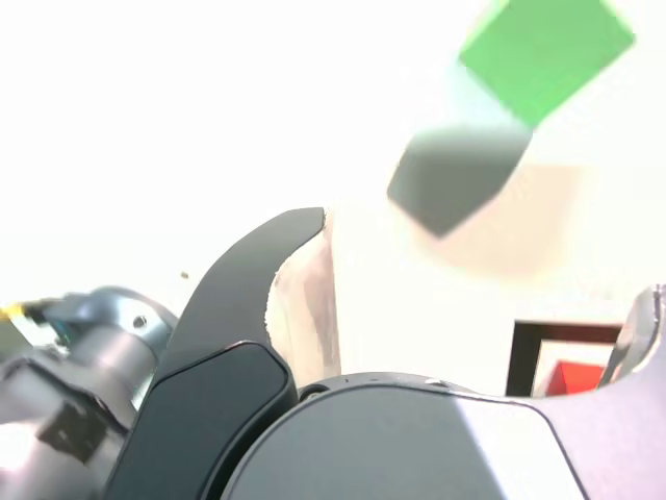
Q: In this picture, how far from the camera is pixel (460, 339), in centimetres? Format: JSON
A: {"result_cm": 27.9}
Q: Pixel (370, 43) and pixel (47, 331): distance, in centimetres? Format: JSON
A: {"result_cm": 39.6}
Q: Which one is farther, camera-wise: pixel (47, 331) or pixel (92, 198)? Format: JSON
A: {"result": "pixel (47, 331)"}
